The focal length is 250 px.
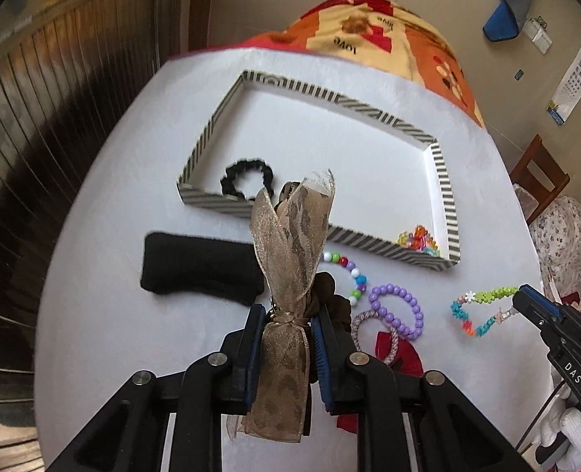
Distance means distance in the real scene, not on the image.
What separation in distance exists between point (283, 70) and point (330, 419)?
48.3cm

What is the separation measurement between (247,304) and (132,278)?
11.4 cm

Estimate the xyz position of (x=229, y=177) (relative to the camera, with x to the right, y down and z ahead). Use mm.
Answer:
(-65, -63, 261)

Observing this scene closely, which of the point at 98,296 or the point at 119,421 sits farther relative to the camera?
the point at 98,296

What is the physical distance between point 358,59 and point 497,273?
0.472 metres

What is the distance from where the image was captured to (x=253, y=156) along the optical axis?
29.1 cm

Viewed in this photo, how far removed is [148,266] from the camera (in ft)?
0.610

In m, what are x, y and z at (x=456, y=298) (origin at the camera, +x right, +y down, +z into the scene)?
(0.223, 0.082, 0.277)

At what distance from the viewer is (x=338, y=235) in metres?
0.251

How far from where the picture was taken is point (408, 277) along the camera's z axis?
27.2 cm

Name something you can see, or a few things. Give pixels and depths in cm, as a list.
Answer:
- leopard-print ribbon scrunchie (289,250): 9.7 cm
- table (97,340): 16.5 cm

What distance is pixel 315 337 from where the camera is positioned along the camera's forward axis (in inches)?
3.71

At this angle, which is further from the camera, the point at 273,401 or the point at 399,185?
the point at 399,185

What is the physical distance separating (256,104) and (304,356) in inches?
13.67

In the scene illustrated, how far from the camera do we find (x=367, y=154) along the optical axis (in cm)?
34.1

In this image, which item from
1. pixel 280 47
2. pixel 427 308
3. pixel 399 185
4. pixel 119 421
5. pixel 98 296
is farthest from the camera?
pixel 280 47

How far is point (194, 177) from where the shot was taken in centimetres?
25.1

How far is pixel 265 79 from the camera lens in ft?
1.076
